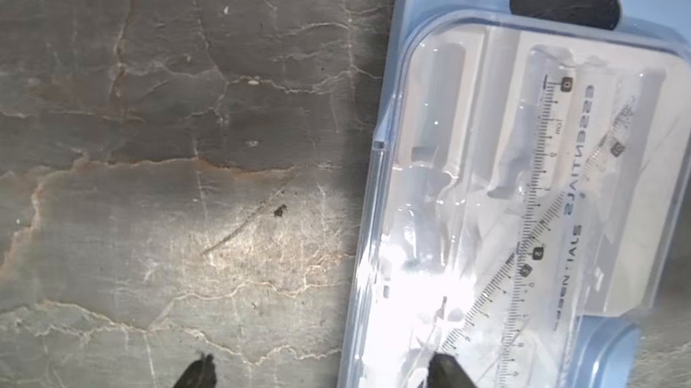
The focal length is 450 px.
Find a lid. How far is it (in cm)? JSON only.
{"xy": [531, 157], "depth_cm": 13.9}
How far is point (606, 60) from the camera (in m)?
0.14
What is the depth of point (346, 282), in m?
0.16
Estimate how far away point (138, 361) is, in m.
0.16
